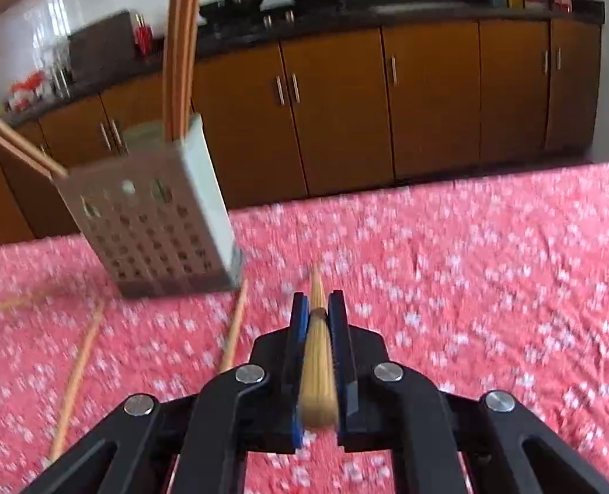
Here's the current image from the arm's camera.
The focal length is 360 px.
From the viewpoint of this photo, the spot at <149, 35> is 57.7 inches away.
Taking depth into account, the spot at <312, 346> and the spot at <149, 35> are 75.5 inches apart.
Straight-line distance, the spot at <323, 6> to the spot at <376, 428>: 61.7 inches.
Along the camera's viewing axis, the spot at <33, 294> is 13.8 inches out.
